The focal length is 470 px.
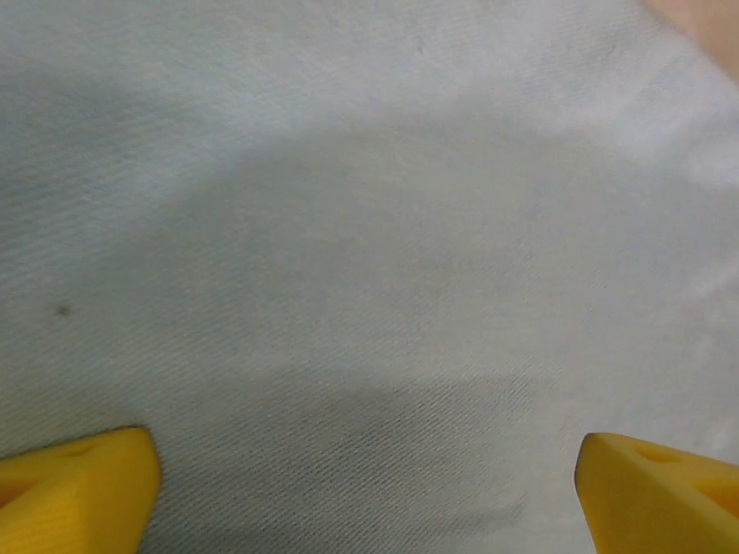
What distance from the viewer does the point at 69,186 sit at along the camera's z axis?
8.6 cm

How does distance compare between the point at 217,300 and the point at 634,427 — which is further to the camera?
the point at 634,427

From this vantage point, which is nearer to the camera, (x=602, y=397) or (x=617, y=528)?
(x=617, y=528)

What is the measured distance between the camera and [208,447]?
9.9 cm

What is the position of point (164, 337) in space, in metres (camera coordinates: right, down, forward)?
(-0.042, 0.012, 0.095)

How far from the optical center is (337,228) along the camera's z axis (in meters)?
0.12

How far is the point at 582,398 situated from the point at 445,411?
6.4cm

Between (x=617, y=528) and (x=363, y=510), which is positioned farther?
(x=363, y=510)

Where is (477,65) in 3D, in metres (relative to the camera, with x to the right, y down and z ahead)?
(0.032, -0.063, 0.140)

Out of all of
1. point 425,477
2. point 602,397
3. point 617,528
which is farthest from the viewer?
point 602,397

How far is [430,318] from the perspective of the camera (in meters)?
0.13

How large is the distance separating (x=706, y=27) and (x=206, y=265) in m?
0.24

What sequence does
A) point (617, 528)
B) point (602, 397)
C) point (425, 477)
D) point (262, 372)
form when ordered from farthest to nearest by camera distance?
point (602, 397), point (425, 477), point (262, 372), point (617, 528)

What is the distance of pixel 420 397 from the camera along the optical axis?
0.424 ft

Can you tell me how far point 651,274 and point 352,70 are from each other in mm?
148

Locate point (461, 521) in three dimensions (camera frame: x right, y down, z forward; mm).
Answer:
(27, 72, 137)

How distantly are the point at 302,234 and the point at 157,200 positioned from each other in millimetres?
32

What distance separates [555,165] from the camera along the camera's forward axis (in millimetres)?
159

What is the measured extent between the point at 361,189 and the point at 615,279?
0.11 metres

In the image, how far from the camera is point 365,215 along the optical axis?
12.0cm

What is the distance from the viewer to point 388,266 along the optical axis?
0.405 feet

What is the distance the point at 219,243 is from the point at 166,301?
0.65 inches

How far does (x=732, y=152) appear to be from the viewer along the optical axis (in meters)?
0.23
